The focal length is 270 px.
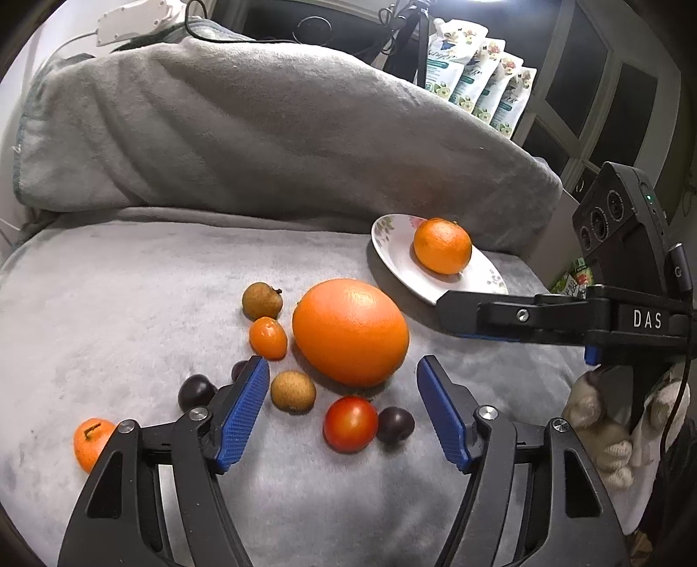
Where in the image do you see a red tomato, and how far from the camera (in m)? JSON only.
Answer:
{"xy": [350, 424], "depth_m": 0.131}

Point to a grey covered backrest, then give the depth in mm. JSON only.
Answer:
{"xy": [262, 131], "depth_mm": 203}

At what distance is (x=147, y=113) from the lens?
153mm

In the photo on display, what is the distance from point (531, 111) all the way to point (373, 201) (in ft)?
4.73

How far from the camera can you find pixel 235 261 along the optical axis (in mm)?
226

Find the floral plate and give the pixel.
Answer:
(392, 253)

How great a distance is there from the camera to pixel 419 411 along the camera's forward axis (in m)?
0.17

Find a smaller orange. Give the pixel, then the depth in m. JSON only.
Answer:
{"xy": [442, 245], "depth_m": 0.272}

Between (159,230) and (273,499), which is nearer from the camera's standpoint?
(273,499)

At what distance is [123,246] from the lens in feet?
0.63

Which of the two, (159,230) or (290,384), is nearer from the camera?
(290,384)

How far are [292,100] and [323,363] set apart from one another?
8.38 inches

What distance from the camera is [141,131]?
0.16m

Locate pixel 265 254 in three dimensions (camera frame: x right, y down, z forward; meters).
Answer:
(-0.074, -0.033, 0.244)

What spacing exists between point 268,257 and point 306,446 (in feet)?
0.56

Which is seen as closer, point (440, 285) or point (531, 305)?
point (531, 305)

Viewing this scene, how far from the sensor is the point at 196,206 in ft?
0.81

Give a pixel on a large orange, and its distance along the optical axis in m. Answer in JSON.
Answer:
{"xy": [351, 332], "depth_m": 0.146}

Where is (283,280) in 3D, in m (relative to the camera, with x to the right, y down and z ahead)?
(-0.052, -0.008, 0.227)

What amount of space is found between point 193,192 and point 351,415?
0.824 ft

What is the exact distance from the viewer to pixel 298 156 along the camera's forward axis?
23.0 cm

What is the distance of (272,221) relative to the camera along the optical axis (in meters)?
0.28
